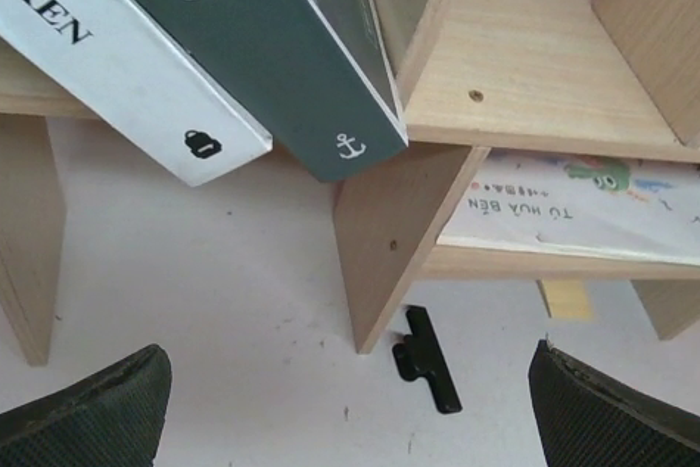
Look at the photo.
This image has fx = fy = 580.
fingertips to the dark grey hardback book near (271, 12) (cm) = 10.4
